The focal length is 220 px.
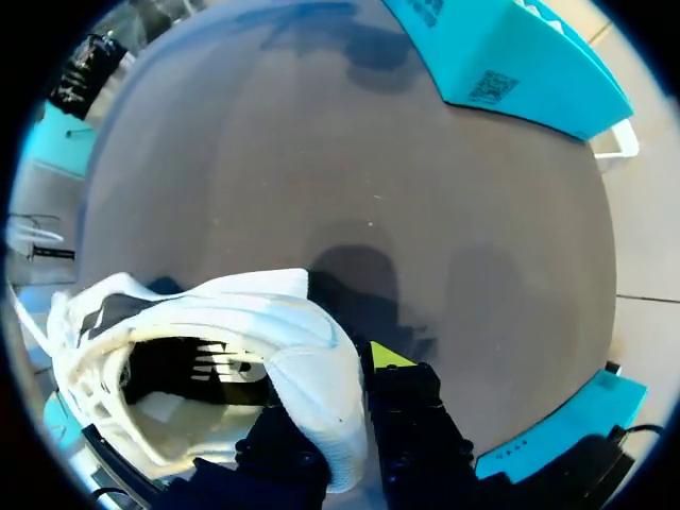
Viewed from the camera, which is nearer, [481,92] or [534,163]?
[481,92]

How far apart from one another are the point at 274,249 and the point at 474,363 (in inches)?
7.81

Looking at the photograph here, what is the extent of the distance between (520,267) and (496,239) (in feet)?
0.128

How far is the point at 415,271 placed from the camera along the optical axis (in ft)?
0.546

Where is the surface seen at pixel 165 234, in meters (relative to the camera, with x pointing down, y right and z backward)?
(-0.027, -0.188, -0.161)

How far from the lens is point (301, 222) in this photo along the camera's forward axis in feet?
0.540

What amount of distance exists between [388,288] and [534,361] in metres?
0.196

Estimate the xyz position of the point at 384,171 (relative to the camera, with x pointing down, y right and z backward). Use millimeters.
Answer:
(-71, 23, -167)

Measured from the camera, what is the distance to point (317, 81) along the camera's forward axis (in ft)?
0.547

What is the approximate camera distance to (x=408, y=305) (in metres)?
0.166

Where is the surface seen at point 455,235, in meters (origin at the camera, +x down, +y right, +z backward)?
(-0.021, 0.081, -0.167)

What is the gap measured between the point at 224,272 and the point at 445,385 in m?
0.214

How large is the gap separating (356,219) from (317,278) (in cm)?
5.3

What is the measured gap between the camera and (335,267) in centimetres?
16.5

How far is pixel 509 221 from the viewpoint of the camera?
169 millimetres

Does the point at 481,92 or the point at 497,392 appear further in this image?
the point at 497,392

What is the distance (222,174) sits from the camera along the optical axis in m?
0.164

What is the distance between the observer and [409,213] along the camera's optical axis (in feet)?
0.547

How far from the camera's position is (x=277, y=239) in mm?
164

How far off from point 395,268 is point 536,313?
0.532ft
